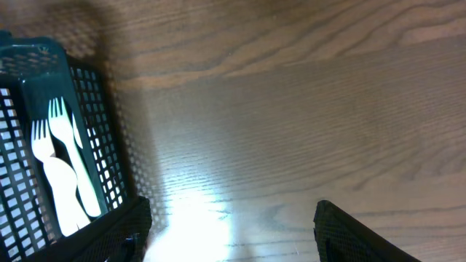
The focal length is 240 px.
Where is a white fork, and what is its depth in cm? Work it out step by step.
Position in the image: (59, 119)
Edge pixels: (52, 100), (91, 215)
Apparent size = sqrt((91 - 52)^2 + (215 - 100)^2) = 121 px
True size: about 15.4 cm
Distance from the camera = focal length * true size / apparent size = 240 * 15.4 / 121 = 30.5 cm
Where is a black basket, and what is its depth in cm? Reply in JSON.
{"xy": [42, 75], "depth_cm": 28.6}
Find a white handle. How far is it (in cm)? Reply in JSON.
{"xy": [86, 190], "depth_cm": 30.1}
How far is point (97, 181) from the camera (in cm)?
22.3
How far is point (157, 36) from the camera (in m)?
0.288
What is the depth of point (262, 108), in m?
0.302
